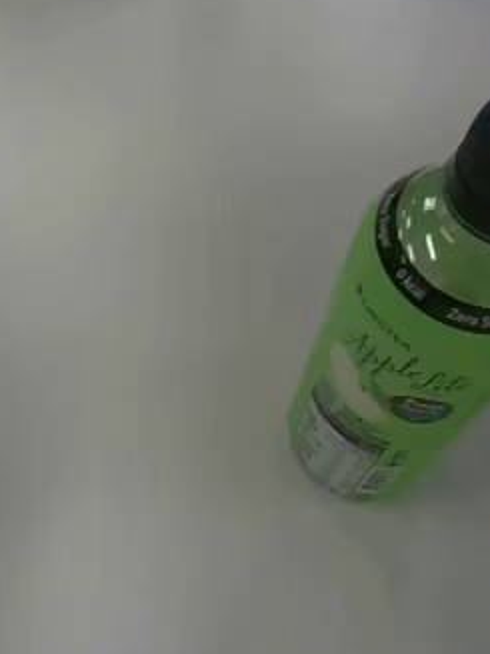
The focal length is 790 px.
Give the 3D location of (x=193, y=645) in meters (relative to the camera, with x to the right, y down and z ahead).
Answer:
(-0.021, 0.128, 0.315)

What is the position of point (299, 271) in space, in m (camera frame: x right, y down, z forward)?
(0.027, -0.029, 0.401)

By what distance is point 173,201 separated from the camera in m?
0.41

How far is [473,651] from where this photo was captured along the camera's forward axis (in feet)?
1.06

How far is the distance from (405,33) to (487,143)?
1.137 ft

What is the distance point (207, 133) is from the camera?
0.44 meters

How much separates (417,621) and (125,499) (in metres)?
0.13

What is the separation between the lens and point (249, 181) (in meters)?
0.42

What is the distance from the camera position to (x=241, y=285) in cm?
39.5

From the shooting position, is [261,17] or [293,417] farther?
[261,17]

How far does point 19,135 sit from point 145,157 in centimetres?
7.0

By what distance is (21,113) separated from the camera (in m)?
0.43

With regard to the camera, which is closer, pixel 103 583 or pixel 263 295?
pixel 103 583

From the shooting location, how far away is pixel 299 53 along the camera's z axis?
47.3 centimetres

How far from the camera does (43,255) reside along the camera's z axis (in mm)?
392

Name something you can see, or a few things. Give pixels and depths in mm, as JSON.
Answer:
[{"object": "bottle", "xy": [435, 327], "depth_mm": 206}]

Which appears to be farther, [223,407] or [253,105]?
[253,105]
